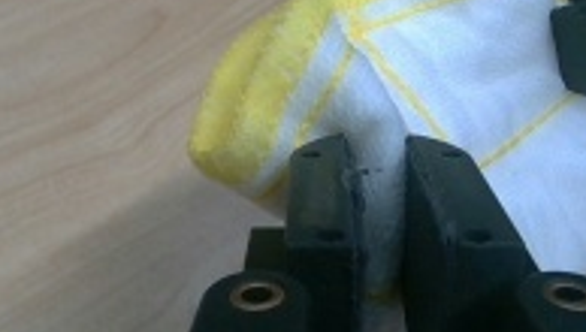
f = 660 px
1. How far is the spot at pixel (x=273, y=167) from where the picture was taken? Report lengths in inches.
about 3.7 inches
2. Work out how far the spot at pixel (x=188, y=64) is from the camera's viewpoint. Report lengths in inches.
about 9.3 inches
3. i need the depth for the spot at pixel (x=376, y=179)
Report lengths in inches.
about 3.8 inches
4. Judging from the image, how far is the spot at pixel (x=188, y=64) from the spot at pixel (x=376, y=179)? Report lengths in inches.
about 6.0 inches
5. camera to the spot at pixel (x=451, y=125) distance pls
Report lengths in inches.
about 4.5 inches
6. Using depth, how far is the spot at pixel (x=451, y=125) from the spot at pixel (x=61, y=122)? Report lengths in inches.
about 5.6 inches
